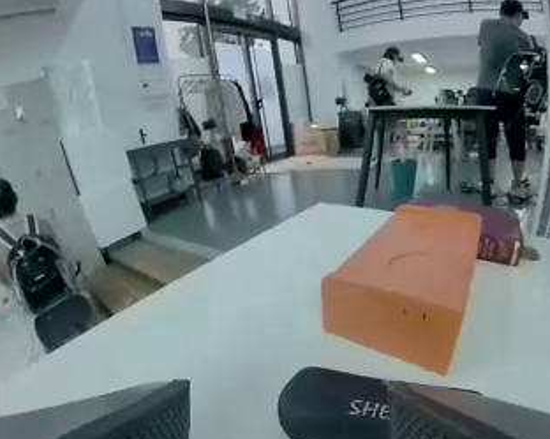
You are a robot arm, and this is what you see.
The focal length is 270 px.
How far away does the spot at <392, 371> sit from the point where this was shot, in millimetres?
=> 230
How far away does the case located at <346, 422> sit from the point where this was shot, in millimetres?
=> 149
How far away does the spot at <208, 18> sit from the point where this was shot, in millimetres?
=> 3318
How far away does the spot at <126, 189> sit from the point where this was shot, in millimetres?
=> 2159
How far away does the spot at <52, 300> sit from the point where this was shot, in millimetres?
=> 1100
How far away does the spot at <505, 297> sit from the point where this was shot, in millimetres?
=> 283
